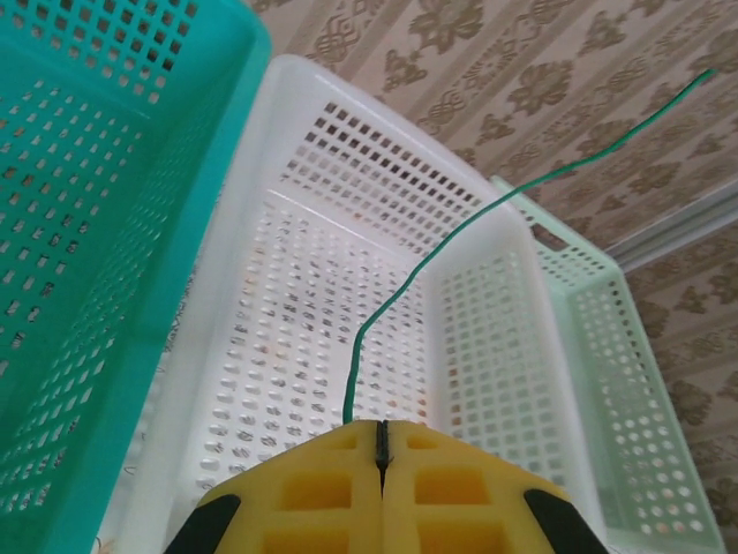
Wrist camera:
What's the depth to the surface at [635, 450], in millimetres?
487 mm
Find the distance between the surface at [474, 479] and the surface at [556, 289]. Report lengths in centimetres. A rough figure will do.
59 cm
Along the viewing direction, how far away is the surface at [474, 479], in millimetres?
70 mm
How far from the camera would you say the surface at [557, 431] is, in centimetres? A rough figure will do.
30 cm
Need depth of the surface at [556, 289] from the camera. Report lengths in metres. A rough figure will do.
0.61 m
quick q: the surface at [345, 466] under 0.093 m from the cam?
Yes
